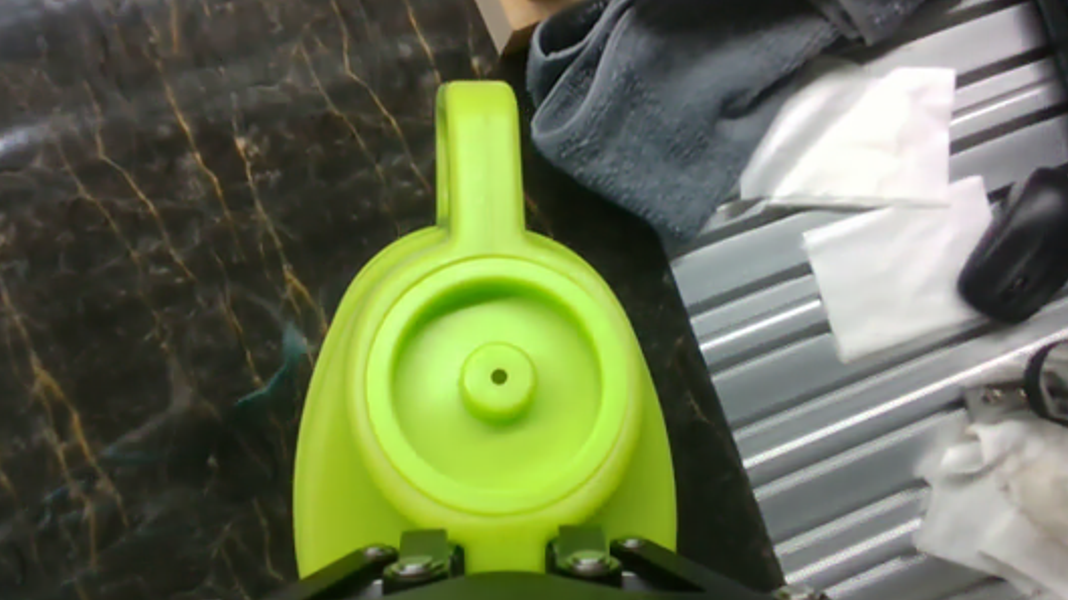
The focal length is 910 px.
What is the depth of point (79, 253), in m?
0.518
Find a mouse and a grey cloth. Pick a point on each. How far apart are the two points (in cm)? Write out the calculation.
Mouse: at (1018, 247), depth: about 57.8 cm
Grey cloth: at (735, 55), depth: about 53.2 cm
Offset in the image plane: about 21.8 cm
Depth offset = 57.8 - 53.2 = 4.6 cm
Distance = sqrt(offset in the image plane^2 + depth offset^2) = sqrt(21.8^2 + 4.6^2) = 22.3 cm
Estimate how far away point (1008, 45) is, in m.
0.608
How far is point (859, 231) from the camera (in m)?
0.591
